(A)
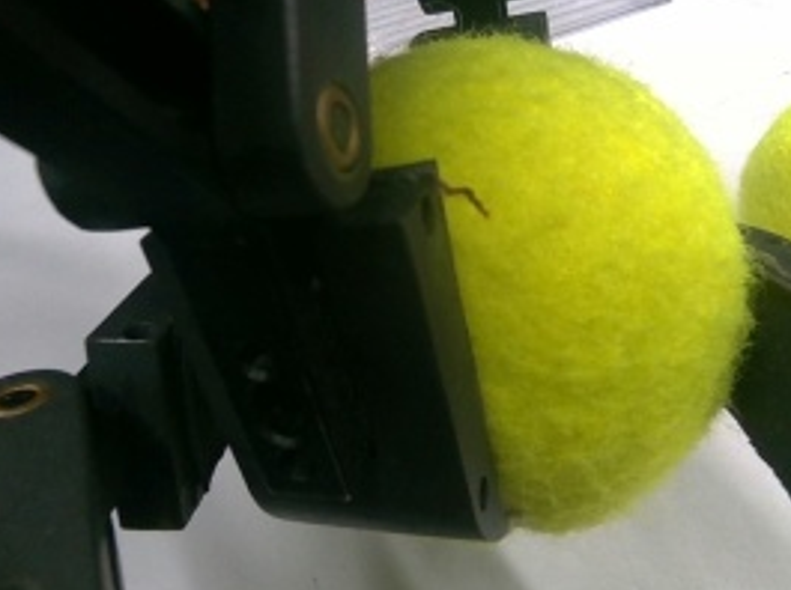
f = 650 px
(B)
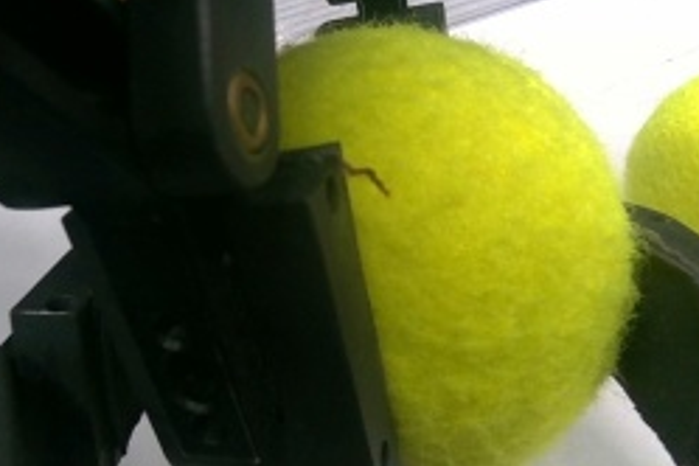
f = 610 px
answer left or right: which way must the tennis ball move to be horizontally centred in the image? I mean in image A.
left

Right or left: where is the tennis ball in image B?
right

